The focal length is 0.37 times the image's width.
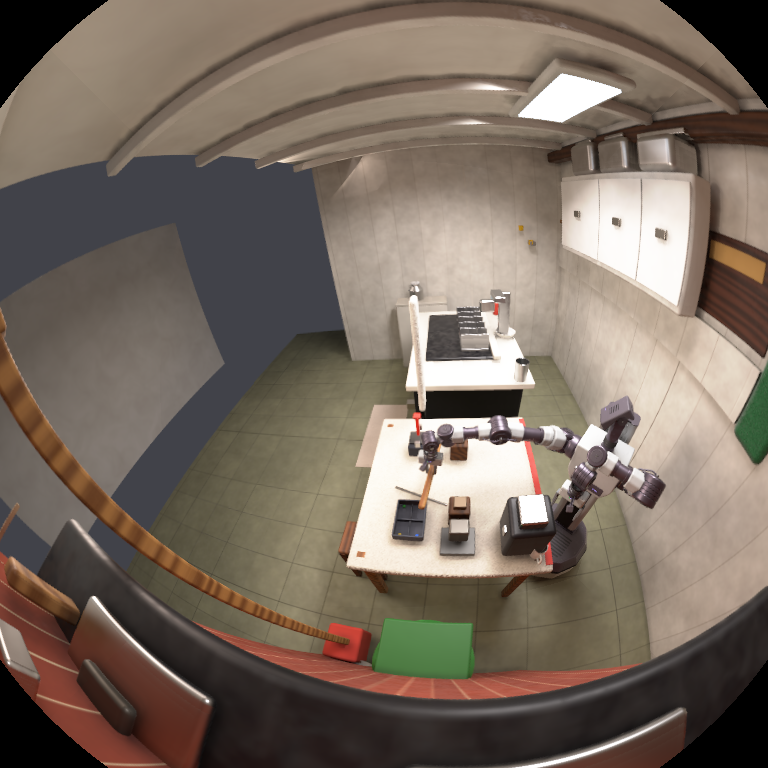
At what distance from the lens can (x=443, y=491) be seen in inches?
54.79

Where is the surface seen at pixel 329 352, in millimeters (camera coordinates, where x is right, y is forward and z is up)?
(-884, 4546, 511)

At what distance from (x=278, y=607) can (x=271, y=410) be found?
243.6 centimetres

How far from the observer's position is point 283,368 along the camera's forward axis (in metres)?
4.348

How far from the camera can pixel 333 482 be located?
7.968 ft

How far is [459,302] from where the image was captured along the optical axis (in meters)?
3.407

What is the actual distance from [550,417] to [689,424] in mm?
1675

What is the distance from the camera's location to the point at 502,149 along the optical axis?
2193 mm

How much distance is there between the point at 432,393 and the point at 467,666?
176.5 centimetres

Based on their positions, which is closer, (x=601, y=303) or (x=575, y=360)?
(x=601, y=303)

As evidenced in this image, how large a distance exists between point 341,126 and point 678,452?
3183 mm

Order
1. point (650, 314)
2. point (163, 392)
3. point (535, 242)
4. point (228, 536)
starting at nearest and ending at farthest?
point (650, 314) < point (228, 536) < point (535, 242) < point (163, 392)

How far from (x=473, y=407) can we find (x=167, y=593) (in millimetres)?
3092

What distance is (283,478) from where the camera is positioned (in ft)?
8.278

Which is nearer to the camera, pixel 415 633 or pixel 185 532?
pixel 415 633

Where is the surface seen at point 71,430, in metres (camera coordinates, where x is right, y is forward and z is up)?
(-3.770, 1.898, -0.561)

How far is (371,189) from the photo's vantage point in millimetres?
2752

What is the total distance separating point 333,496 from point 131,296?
389.6 centimetres

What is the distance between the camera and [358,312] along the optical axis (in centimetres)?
373.2

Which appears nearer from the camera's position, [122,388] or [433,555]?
[433,555]

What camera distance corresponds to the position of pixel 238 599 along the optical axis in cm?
47.1

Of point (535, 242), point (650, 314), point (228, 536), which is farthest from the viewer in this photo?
point (535, 242)

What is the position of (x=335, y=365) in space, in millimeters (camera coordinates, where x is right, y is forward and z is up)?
(-716, 4162, 273)
